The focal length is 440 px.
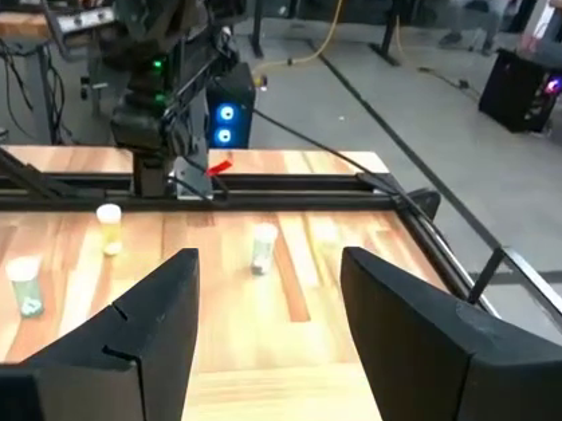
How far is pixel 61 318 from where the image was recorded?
0.435m

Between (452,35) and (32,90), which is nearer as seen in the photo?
(32,90)

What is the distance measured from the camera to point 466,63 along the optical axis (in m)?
4.121

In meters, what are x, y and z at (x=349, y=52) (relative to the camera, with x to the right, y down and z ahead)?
(0.653, -1.527, 4.273)

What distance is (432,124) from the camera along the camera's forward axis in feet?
10.130

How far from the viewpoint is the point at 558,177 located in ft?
8.762

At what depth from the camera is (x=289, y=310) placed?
492mm

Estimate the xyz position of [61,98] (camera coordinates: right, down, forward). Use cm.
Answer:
(-80.9, -41.2, 152.5)

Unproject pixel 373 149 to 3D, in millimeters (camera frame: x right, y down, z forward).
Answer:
(543, -366, 2665)

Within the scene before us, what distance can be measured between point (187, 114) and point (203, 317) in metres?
0.269

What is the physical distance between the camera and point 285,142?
8.311ft

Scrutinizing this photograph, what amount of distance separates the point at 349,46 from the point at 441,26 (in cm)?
86.1

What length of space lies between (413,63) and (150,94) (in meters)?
3.999

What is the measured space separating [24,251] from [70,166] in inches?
7.62

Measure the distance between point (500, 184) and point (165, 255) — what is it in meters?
2.390

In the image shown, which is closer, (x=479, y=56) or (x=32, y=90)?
(x=32, y=90)

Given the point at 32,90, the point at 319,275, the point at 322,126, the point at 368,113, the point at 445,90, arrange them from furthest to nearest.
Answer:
the point at 445,90 > the point at 368,113 > the point at 322,126 > the point at 32,90 > the point at 319,275

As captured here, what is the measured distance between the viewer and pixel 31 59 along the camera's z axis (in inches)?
53.59

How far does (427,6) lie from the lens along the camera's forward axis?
13.561 ft

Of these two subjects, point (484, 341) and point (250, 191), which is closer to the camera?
point (484, 341)

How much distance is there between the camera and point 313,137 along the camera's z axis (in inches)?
105.65

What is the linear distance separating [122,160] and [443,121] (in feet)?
9.435

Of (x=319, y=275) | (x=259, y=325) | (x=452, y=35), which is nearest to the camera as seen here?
(x=259, y=325)
